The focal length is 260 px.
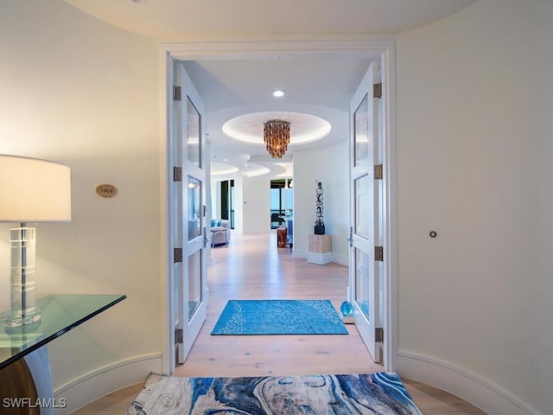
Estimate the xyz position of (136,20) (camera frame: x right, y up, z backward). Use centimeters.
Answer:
(-97, 130, -183)

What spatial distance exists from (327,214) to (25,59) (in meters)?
5.53

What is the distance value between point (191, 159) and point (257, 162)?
5199 millimetres

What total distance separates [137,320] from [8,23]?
6.71 ft

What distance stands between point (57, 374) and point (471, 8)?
11.9 ft

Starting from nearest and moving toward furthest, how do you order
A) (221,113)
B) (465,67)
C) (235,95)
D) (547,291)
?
(547,291) → (465,67) → (235,95) → (221,113)

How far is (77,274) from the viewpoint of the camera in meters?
1.82

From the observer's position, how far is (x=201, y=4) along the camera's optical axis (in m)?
1.70

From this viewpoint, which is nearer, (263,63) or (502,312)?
(502,312)

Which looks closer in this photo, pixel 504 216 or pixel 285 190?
pixel 504 216

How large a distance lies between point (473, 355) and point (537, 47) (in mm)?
1925

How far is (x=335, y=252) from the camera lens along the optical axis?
19.8 feet

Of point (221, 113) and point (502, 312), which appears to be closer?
point (502, 312)

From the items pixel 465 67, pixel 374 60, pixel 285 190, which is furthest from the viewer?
pixel 285 190

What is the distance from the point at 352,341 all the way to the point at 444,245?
1296 mm

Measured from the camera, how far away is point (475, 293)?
1.77 m

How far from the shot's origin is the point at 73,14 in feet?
5.80

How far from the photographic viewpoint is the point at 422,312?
196 centimetres

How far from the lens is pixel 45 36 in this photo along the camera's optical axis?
1.69m

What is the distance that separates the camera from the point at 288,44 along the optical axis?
2010 mm

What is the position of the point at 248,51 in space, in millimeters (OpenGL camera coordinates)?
(-216, 1198, -2021)

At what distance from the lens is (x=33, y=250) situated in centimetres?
133

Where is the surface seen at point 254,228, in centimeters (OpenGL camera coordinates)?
(-103, -99, -1230)
